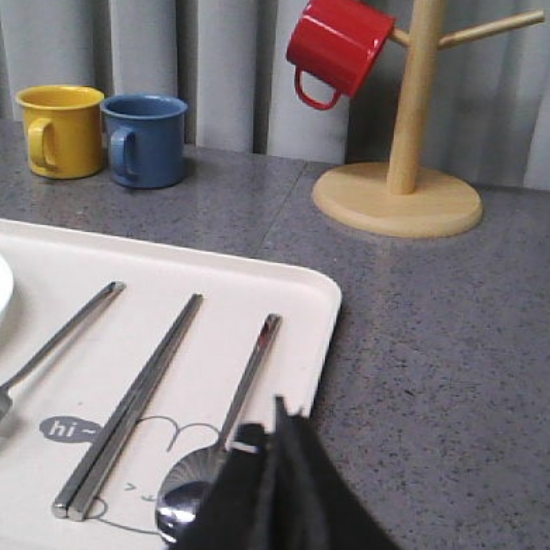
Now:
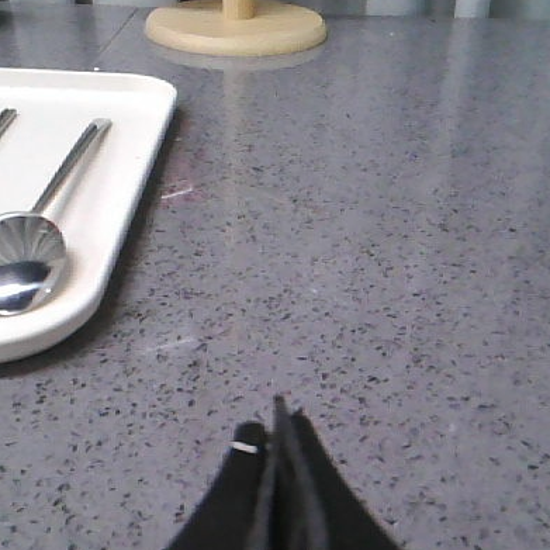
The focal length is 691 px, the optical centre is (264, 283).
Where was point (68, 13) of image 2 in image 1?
[246, 165]
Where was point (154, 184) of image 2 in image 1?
[316, 402]
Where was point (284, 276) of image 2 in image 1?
[431, 542]
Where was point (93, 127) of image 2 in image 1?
[268, 326]
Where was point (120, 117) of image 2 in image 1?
[290, 313]
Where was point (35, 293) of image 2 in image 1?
hidden
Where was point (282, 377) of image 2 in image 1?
out of view
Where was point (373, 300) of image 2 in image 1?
out of view
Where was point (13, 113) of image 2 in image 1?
[200, 298]
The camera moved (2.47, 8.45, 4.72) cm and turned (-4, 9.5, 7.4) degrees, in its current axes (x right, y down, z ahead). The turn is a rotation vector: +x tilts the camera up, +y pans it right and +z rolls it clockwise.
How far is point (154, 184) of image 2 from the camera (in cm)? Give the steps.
In image 1: (316, 402)
Lens distortion: small
Without the rotation = (316, 402) rotated by (4, -9.5, -7.4) degrees = (213, 353)
Disparity in y = 353 - 184 = 169 px
Pixels from centre = 353 - 283 = 70 px
Depth = (focal length * move down - pixels from centre * move ahead) / disparity = (691 * 8.45 - 70 * 4.72) / 169 = (5838.95 - 330.4) / 169 = 5508.55 / 169 = 32.6 cm
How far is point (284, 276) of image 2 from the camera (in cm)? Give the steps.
In image 1: (431, 542)
Lens distortion: small
Without the rotation = (431, 542) rotated by (4, -9.5, -7.4) degrees = (338, 467)
Disparity in y = 467 - 276 = 191 px
Pixels from centre = 467 - 283 = 184 px
Depth = (focal length * move down - pixels from centre * move ahead) / disparity = (691 * 8.45 - 184 * 4.72) / 191 = (5838.95 - 868.48) / 191 = 4970.47 / 191 = 26.0 cm
